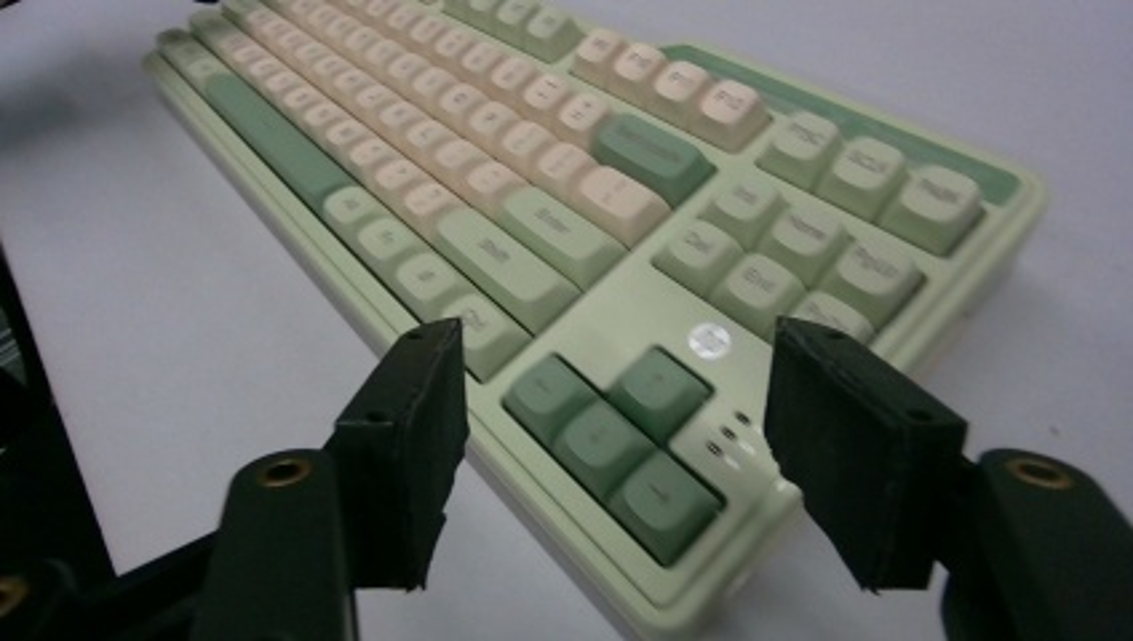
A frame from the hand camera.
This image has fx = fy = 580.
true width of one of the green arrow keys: 1.7 centimetres
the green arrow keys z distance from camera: 13.1 centimetres
